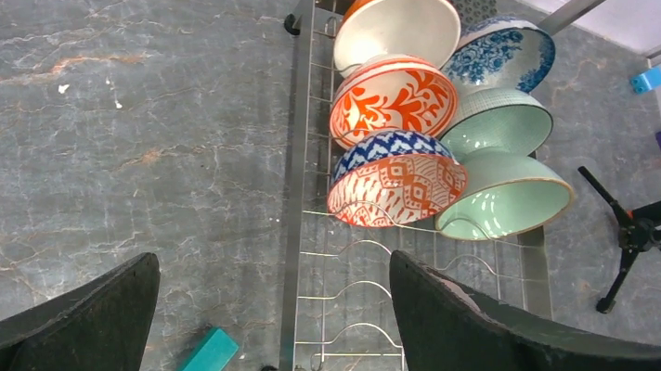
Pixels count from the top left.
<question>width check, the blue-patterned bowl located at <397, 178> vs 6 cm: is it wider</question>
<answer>yes</answer>
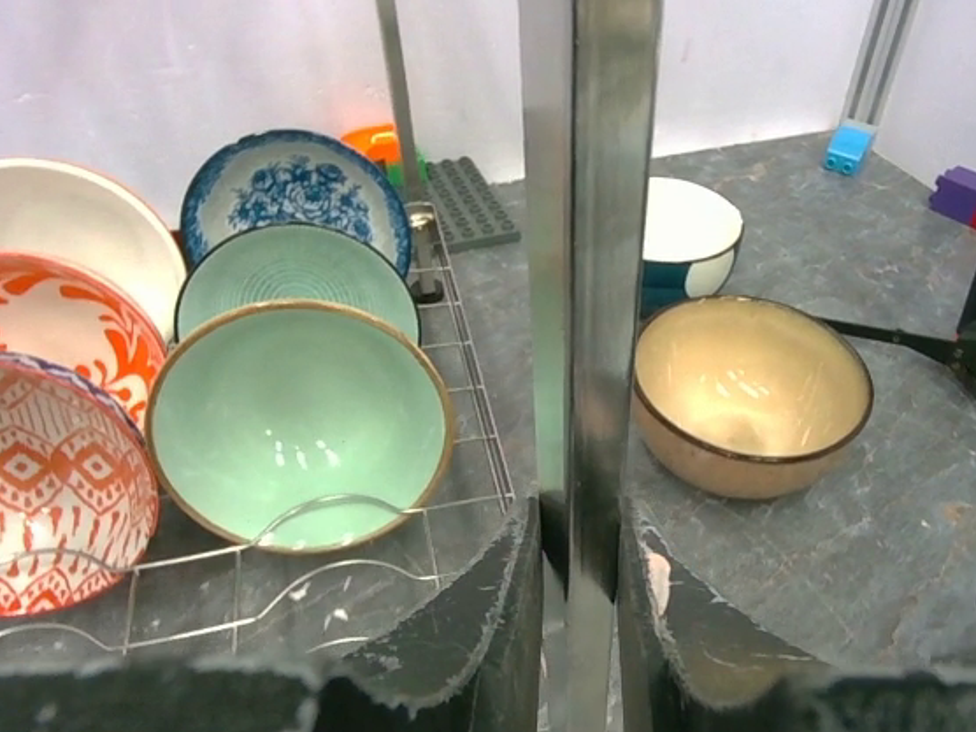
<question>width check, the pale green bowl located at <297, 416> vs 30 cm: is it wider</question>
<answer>no</answer>
